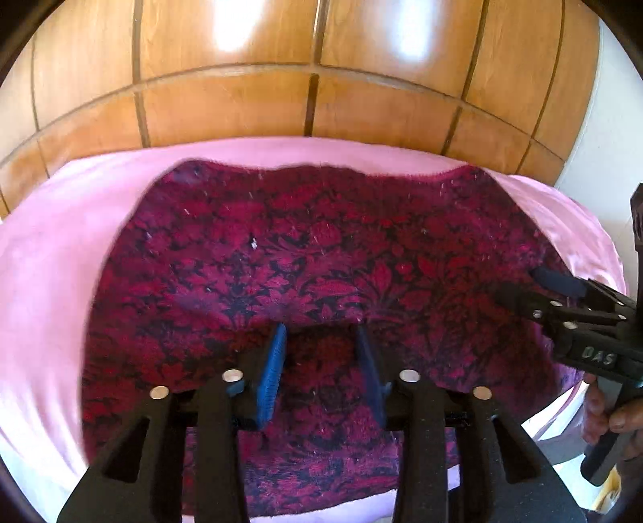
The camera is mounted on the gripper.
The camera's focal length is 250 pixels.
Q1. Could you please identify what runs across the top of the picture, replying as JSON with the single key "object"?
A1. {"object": "brown wooden panelling"}

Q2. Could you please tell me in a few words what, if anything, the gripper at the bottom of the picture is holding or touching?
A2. Possibly touching the patterned fabric

Q3. Tell me if the wooden panelled wall at (241, 105) is nearer to the camera than 99 cm. Write 1 for yes and 0 for no.
A3. 1

Q4. I want to know how far the spot at (361, 70) is from the camera.
A4. Roughly 43.4 cm from the viewpoint.

Q5. the spot at (297, 150) or the spot at (150, 174) nearer to camera
A5. Closer: the spot at (150, 174)

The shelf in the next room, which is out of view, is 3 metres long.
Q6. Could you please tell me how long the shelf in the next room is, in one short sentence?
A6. The shelf in the next room is 3 metres long.

Q7. The spot at (416, 128) is how far from the camera?
A7. It's about 57.2 cm away.

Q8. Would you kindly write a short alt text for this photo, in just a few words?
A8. Black gripper over dark red floral fabric

